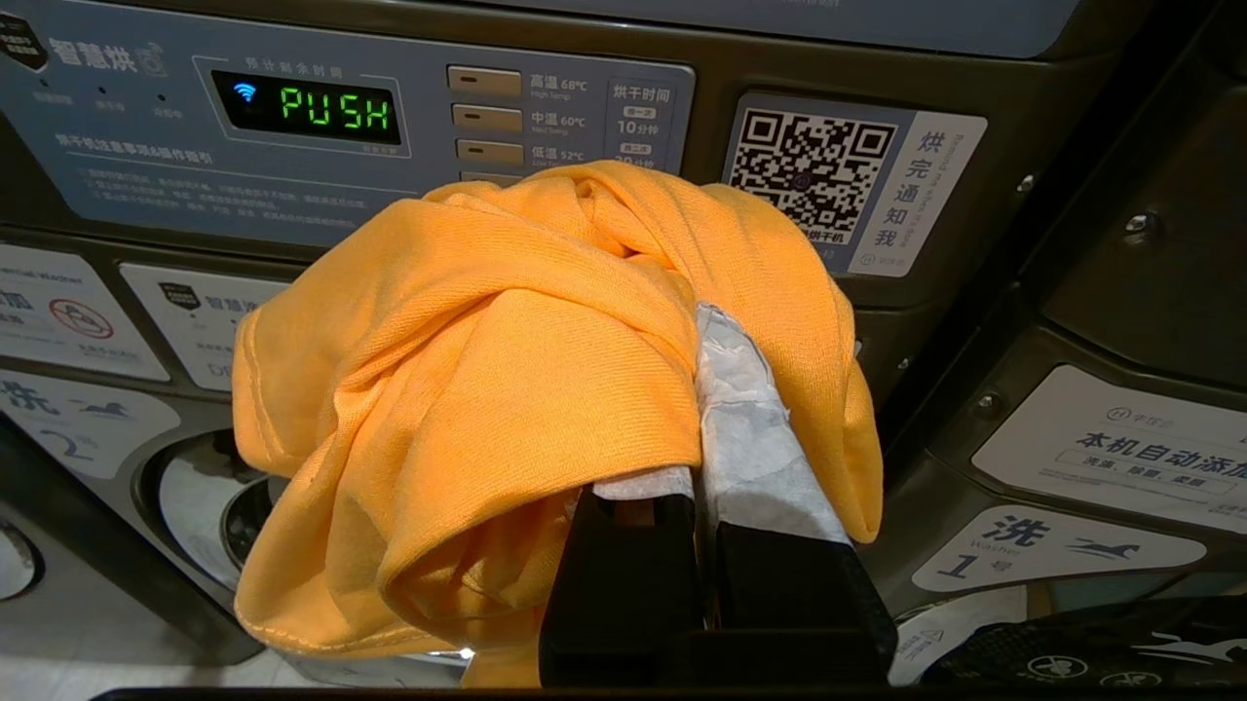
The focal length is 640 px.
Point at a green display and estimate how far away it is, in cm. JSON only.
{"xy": [309, 108], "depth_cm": 24.8}
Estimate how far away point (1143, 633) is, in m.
0.566
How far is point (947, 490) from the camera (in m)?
0.439
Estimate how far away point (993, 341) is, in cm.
36.8
